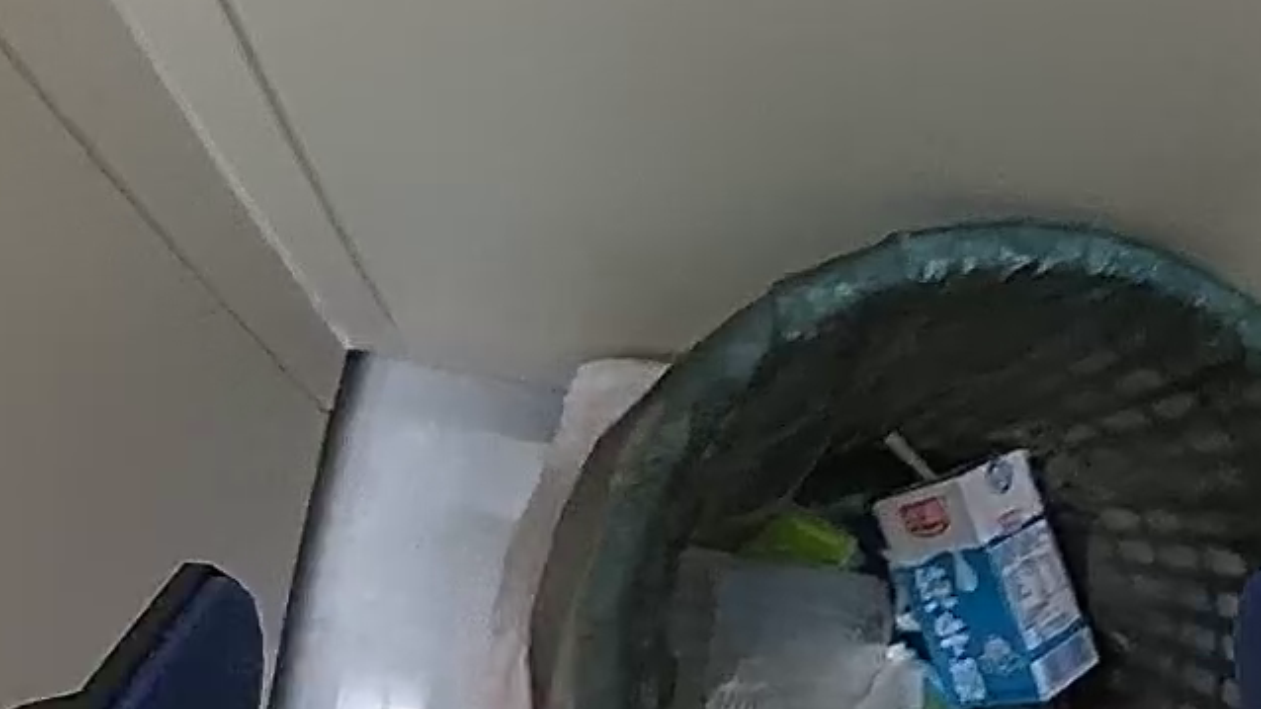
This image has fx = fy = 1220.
Q1. I'd like to know the width of the blue-and-white milk carton. [cm] A rough figure will do.
A1. It's about 8 centimetres across.

